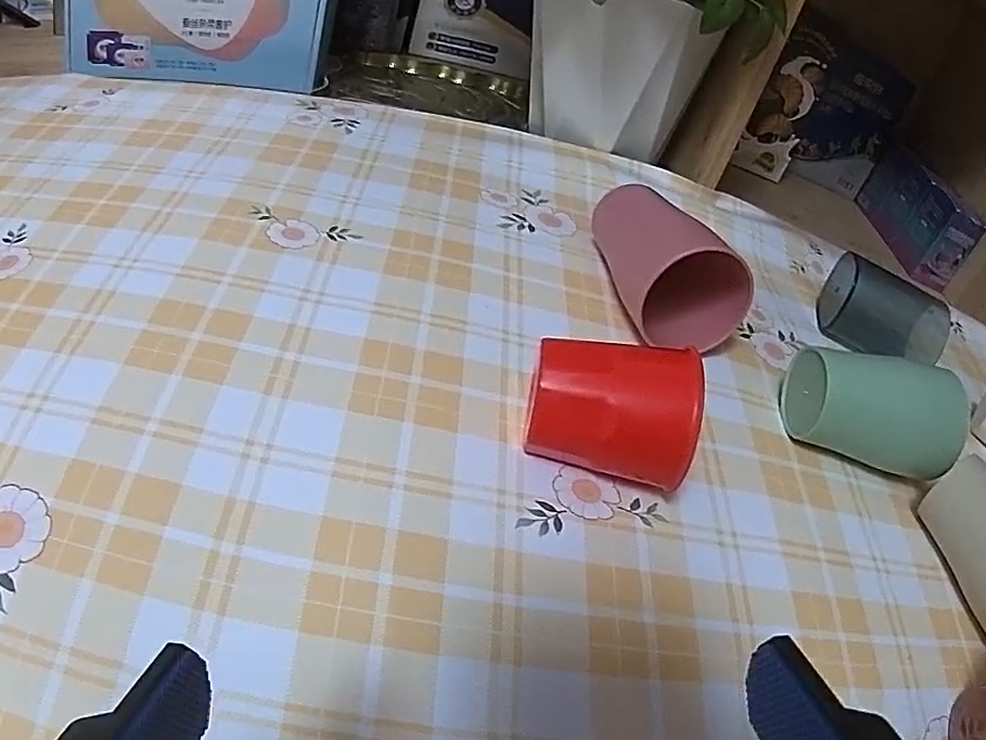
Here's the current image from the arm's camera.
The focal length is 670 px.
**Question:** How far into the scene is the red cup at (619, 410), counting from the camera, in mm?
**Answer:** 257 mm

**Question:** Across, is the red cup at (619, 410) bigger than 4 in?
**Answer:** no

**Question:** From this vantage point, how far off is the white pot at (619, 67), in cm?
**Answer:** 45.4 cm

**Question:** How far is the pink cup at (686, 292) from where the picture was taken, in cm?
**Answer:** 38.4 cm

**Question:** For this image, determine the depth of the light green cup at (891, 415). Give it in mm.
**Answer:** 315 mm

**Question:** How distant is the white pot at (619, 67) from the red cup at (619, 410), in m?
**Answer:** 0.351 m

